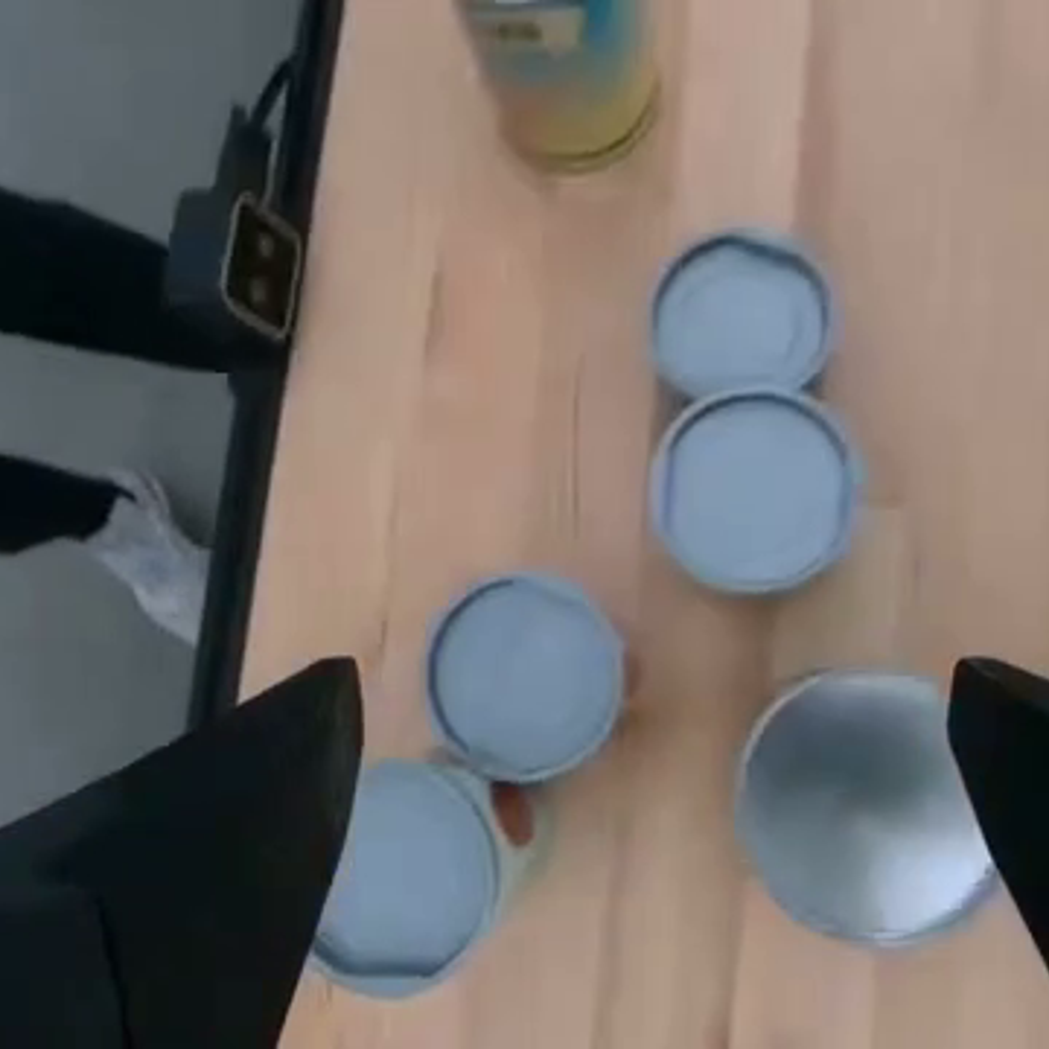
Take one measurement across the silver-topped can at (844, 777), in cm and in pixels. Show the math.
Actual size ≈ 6.6 cm
Edges: (816, 677), (893, 946)
Apparent size = √((893 − 816)² + (946 − 677)²) = 280 px
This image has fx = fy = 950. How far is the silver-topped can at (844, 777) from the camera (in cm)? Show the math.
Distance = focal length × actual size ÷ apparent size = 950 × 6.6 ÷ 280 = 22.4 cm
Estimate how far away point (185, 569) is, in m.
1.141
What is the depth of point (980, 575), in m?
0.322
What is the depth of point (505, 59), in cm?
31.1
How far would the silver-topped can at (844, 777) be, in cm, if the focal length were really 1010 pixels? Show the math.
Distance = focal length × actual size ÷ apparent size = 1010 × 6.6 ÷ 280 = 23.8 cm
